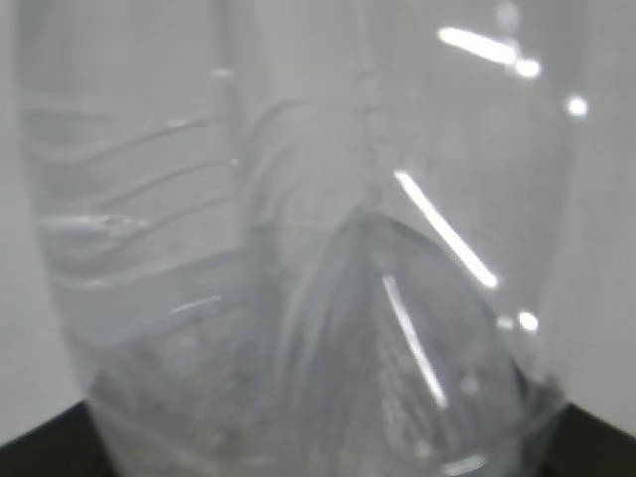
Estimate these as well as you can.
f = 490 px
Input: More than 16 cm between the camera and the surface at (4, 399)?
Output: Yes.
